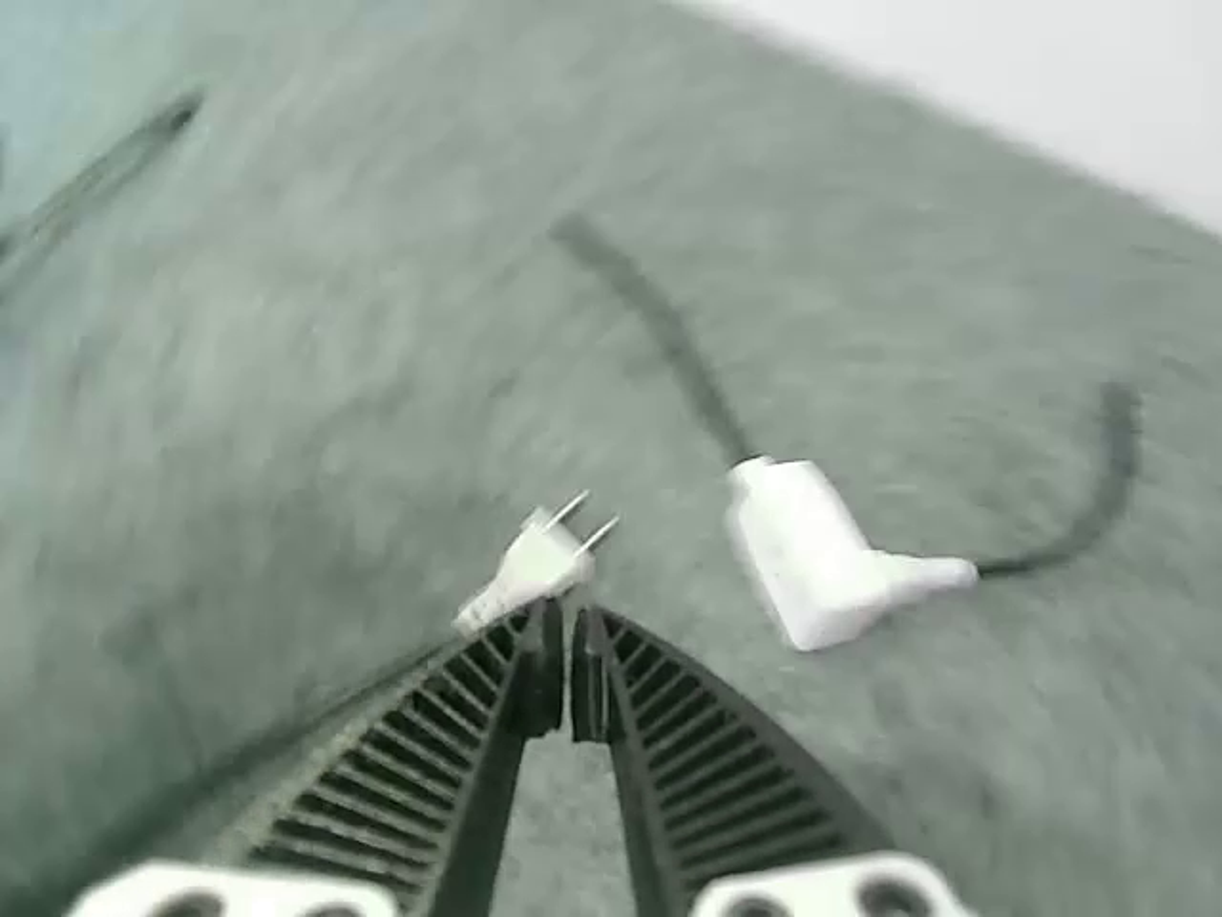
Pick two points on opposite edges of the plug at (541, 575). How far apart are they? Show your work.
Real span ≈ 2.1 cm
Opposite edges: (506, 549), (564, 592)
Span in the image = √((564 − 506)² + (592 − 549)²) = 72 px
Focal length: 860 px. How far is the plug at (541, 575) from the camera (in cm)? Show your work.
Depth = focal length × real span / span in the image = 860 × 2.1 / 72 = 25.1 cm
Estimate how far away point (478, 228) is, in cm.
31.7
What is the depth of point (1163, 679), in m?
0.256
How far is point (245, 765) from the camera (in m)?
0.207
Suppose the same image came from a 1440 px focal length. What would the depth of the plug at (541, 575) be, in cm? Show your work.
Depth = focal length × real span / span in the image = 1440 × 2.1 / 72 = 42.0 cm
